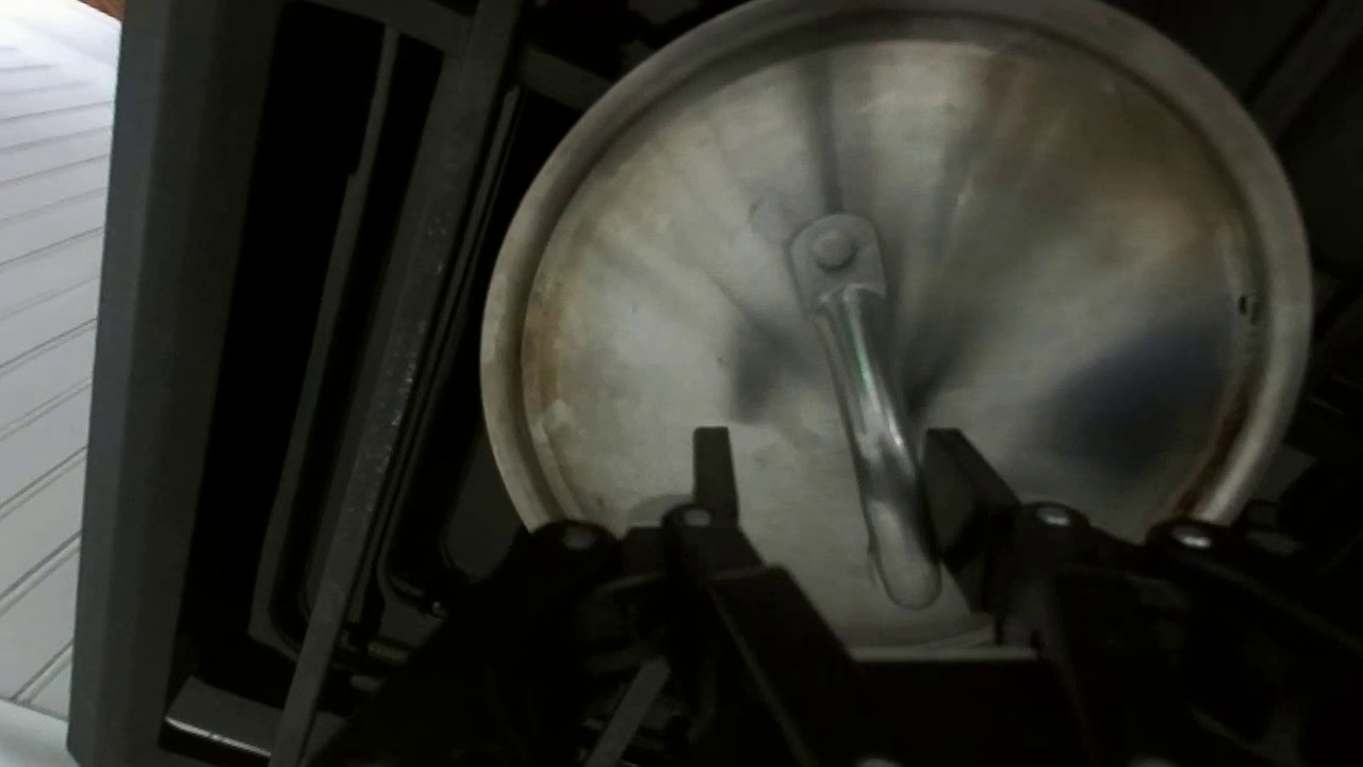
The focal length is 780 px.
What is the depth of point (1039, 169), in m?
0.162
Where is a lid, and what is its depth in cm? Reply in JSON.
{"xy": [661, 321], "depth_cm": 17.8}
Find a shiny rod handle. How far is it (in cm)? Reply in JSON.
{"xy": [868, 373], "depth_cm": 16.2}
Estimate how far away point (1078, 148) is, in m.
0.160
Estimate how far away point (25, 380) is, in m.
0.486
